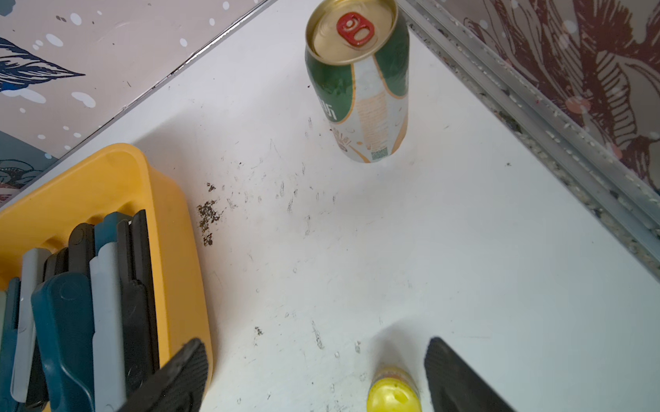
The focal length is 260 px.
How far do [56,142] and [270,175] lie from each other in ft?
1.267

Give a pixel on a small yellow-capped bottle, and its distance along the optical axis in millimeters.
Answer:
(394, 406), 166 millimeters

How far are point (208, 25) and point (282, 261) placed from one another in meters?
0.345

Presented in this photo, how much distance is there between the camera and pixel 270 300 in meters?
0.237

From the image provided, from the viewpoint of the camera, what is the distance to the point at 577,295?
7.42 inches

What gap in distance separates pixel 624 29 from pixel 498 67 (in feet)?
0.394

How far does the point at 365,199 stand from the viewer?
0.795 feet

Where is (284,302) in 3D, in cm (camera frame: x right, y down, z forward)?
(-4.2, 8.0, 23.4)

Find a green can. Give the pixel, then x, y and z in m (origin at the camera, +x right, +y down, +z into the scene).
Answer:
(361,76), at (0.017, -0.069, 0.149)

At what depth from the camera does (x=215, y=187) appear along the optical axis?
0.942 feet

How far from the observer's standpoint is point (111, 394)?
189mm

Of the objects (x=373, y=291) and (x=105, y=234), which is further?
(x=105, y=234)

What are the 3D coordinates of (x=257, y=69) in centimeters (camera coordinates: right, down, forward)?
(-9.1, -15.8, 32.1)

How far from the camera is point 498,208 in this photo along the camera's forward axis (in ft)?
0.703

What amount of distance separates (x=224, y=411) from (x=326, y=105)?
245 mm

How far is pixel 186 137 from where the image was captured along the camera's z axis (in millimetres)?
320

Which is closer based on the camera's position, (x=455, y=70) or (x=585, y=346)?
(x=585, y=346)

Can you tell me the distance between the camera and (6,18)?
0.273 m

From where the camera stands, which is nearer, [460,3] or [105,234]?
[105,234]
